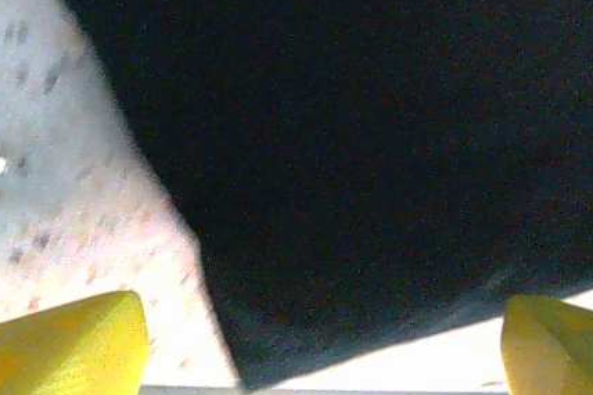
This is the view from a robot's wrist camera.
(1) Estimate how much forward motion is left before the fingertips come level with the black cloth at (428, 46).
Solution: approximately 2.0 in
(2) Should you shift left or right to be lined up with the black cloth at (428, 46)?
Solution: right
